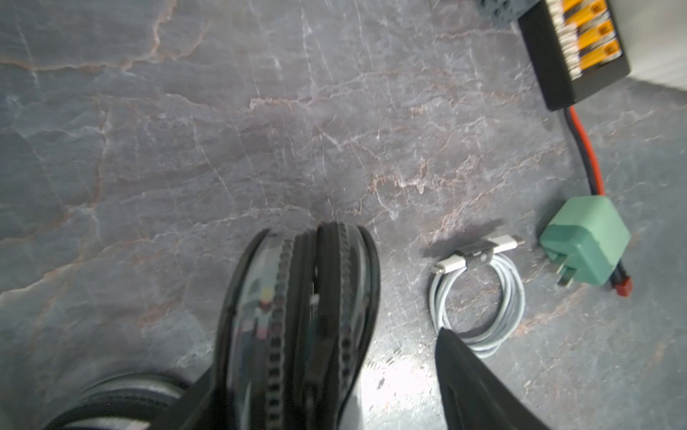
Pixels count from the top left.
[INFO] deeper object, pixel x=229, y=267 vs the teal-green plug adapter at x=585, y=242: the teal-green plug adapter at x=585, y=242
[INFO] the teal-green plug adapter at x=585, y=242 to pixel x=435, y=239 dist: 98 mm
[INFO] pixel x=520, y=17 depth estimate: 176 mm
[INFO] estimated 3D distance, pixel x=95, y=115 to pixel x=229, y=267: 91 mm
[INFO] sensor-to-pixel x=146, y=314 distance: 117 mm
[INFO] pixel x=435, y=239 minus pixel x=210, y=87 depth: 32 mm
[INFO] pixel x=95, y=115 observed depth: 113 mm
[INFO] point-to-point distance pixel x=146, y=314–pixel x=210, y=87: 111 mm
